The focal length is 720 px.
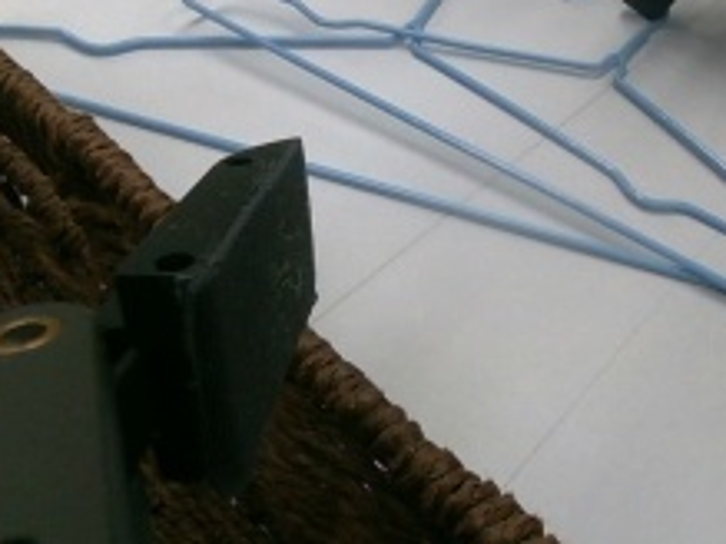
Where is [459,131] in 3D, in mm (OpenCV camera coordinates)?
(46, -67, 336)

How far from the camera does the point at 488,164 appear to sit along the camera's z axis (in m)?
0.32

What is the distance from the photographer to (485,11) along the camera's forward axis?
396 mm

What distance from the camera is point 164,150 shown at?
1.077 feet

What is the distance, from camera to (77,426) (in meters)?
0.07

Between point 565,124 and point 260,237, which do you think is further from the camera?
point 565,124

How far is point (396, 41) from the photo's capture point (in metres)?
0.38

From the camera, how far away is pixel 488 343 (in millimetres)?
264

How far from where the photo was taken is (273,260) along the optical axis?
101 mm

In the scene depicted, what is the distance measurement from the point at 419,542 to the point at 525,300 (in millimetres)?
161

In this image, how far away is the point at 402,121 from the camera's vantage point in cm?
34.0

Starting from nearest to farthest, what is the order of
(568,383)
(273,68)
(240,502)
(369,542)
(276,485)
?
(369,542) < (276,485) < (240,502) < (568,383) < (273,68)

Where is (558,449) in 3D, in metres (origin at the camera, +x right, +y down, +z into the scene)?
(0.066, 0.060, 0.238)

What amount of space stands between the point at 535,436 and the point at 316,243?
0.12m

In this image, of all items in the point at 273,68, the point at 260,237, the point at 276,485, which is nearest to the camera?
the point at 260,237

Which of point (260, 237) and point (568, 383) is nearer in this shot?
point (260, 237)

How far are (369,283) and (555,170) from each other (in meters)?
0.10

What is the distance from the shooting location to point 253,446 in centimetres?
9.4

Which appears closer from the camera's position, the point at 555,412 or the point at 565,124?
the point at 555,412

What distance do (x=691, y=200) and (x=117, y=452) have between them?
0.30 metres

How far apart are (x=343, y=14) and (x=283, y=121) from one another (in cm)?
9.0

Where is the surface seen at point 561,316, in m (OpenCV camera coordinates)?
(0.077, 0.017, 0.270)

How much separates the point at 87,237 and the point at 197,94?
17.2 cm
